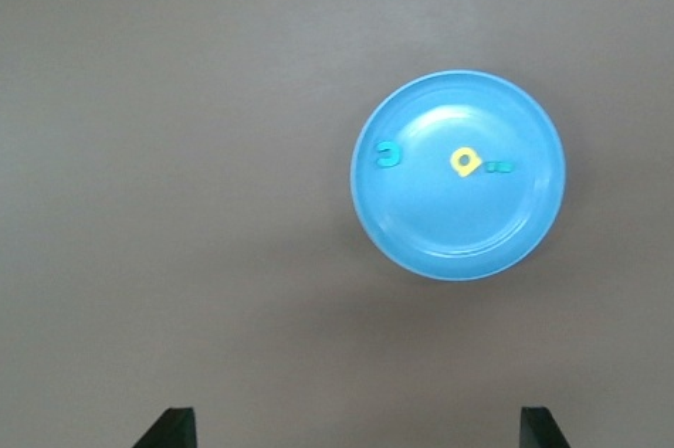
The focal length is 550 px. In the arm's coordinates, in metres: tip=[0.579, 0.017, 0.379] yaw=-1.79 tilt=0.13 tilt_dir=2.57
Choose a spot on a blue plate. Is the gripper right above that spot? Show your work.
Blue plate: pixel (457, 176)
Where the gripper would land: (401, 193)
Error right in the image ≈ 0.054 m
Error up in the image ≈ 0.015 m
Image right, in the arm's axes = (cos(yaw), sin(yaw)) = (cos(-1.79), sin(-1.79)) = (-0.217, -0.976)
Image up, in the arm's axes = (-sin(yaw), cos(yaw)) = (0.976, -0.217)
Move = error right · image right + error up · image up = 0.054 · (-0.217, -0.976) + 0.015 · (0.976, -0.217) = (0.003, -0.056) m
Target = tip + move = (0.579, 0.017) + (0.003, -0.056) = (0.582, -0.039) m
Length of the move = √(0.003² + (-0.056)²) = 0.056 m
Lined up (within 0.02 m)? 0.056 ≥ 0.02, so no
